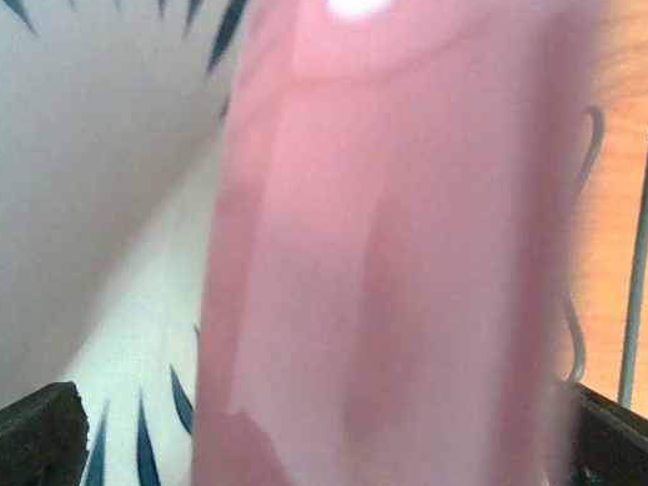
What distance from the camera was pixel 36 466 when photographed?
7.9 centimetres

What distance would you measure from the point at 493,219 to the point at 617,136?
0.061m

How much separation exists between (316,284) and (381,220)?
0.128 ft

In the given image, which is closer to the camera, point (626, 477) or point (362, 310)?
point (626, 477)

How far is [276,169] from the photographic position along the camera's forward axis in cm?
21.2

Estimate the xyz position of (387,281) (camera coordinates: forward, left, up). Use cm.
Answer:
(20.9, -2.7, -1.6)

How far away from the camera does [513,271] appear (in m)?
0.212

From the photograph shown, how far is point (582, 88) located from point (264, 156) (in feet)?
0.454

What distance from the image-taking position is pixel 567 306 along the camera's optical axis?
21.0cm

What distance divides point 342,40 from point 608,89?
11.5cm

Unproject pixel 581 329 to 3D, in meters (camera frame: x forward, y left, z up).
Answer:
(0.209, -0.108, -0.036)

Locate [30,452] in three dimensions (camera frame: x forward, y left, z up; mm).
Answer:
(77, 47, -34)

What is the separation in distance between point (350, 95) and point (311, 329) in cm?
10.3

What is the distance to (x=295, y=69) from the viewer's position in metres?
0.216

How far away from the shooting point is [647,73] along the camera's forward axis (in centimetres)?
20.4

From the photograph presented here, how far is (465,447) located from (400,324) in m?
0.060

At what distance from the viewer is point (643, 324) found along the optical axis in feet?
0.676

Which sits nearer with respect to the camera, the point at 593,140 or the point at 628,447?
the point at 628,447

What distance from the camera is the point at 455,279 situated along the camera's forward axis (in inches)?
8.26

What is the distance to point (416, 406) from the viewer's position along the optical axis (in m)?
0.211

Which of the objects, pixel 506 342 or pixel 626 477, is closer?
pixel 626 477
